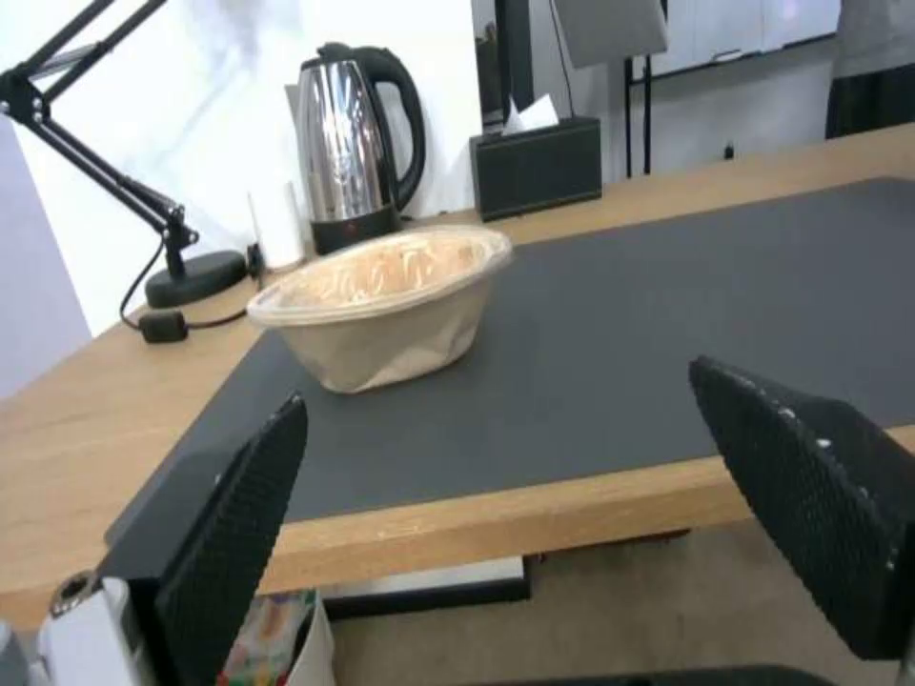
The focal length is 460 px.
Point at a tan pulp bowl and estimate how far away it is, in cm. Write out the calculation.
Position in the image: (379, 312)
Opposite edges: (287, 343), (492, 275)
Span in pixels = sqrt((492 - 287)^2 + (343 - 275)^2) = 216 px
Physical span: about 15.3 cm
Depth = focal length * physical span / span in pixels = 460 * 15.3 / 216 = 32.6 cm
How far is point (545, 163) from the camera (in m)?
0.71
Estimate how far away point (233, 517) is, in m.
0.09
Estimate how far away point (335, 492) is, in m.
0.28
